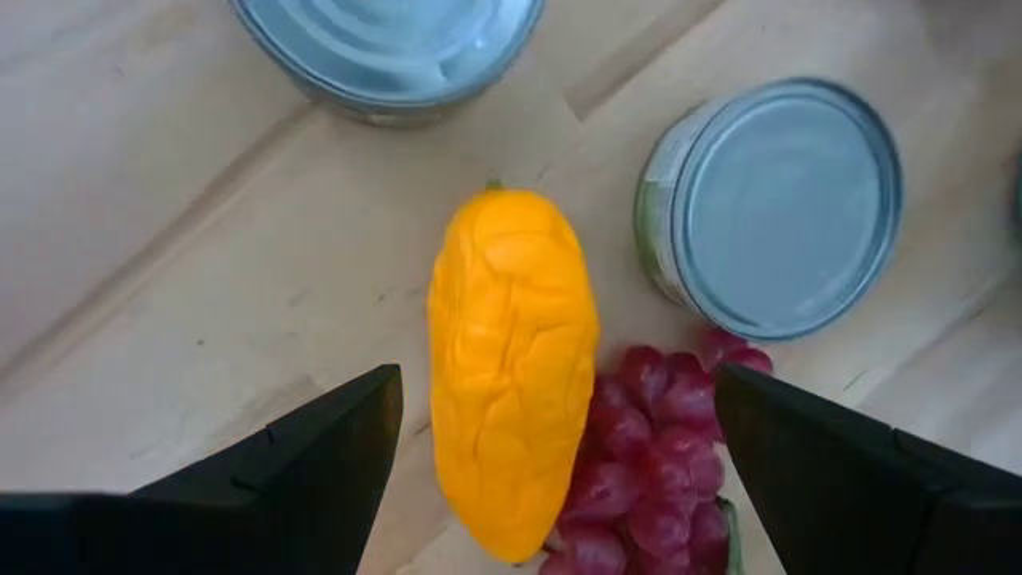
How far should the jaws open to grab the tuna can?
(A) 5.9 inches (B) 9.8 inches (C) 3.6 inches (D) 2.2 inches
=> C
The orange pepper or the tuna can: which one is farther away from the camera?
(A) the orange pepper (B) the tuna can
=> B
